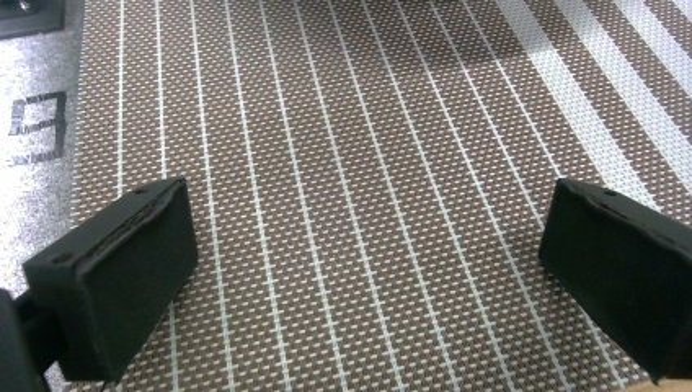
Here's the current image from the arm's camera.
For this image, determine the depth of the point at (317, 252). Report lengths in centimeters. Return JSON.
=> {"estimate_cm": 9.6}
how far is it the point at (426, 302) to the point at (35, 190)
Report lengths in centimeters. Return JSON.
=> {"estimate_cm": 102.4}
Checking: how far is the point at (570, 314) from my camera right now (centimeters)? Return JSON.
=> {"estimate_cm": 9.0}
